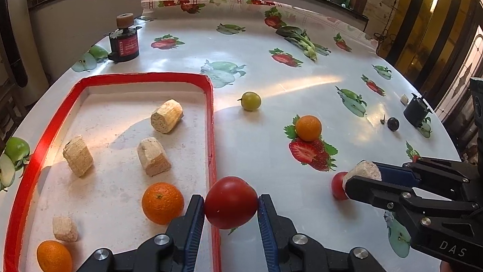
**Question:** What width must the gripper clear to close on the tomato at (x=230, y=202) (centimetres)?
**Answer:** About 3.3 centimetres.

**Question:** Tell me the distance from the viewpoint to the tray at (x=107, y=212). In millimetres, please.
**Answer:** About 163 millimetres.

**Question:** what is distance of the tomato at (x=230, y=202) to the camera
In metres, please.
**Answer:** About 0.114 metres.

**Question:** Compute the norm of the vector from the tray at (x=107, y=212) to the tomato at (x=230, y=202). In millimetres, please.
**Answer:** About 130 millimetres.

